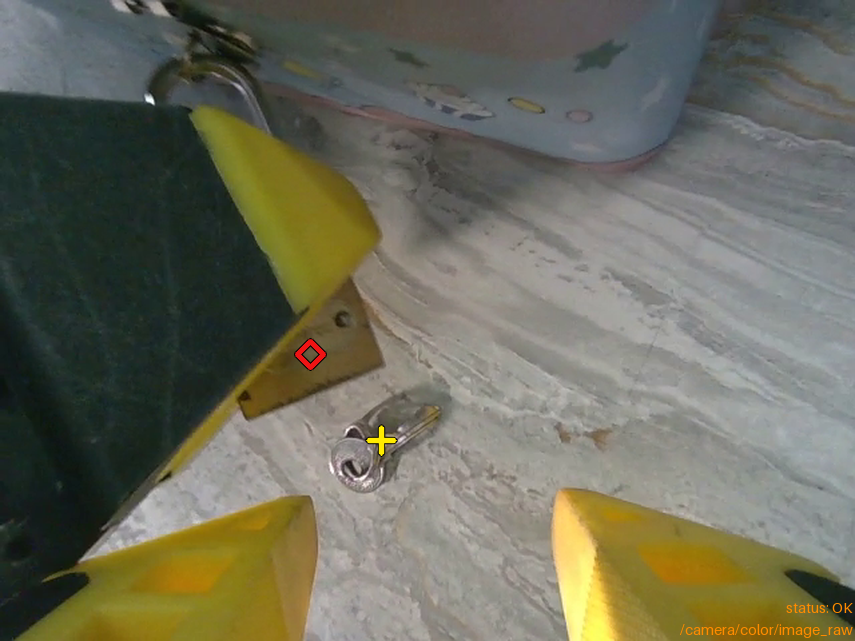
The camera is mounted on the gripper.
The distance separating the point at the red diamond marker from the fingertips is 3.8 cm.
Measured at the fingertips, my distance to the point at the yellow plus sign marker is 4.5 cm.
